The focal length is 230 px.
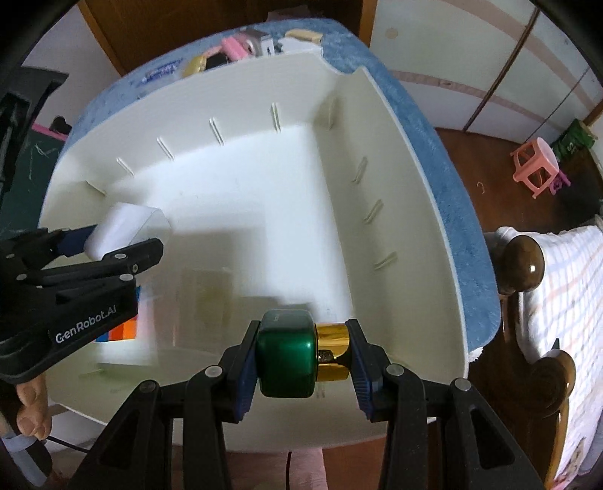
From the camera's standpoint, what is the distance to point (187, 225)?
7.07 inches

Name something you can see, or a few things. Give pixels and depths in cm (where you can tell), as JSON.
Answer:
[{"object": "clear small box", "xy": [205, 297]}, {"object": "pink stool", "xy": [534, 166]}, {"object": "bin", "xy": [396, 181], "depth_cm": 11.5}, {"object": "white box", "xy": [124, 225], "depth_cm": 12.8}]

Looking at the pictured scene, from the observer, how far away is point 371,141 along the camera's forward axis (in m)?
0.134

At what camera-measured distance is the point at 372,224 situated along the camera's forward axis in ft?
0.539

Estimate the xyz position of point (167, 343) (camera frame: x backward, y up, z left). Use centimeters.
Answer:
(-16.0, -6.4, 11.3)

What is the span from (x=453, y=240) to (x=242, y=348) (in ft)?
0.597

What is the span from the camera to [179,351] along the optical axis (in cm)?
15.9

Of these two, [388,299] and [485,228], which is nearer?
[388,299]

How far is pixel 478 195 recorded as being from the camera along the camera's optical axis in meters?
0.884

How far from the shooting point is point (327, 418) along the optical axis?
0.092 meters

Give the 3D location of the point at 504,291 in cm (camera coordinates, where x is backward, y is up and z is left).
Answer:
(-33.1, -5.0, -39.3)

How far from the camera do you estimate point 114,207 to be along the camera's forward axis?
0.423 ft

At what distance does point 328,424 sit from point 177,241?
176mm

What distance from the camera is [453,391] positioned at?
0.060 metres

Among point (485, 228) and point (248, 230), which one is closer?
point (248, 230)

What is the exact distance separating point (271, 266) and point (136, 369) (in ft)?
0.527

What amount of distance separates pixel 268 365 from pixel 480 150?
5.008 feet
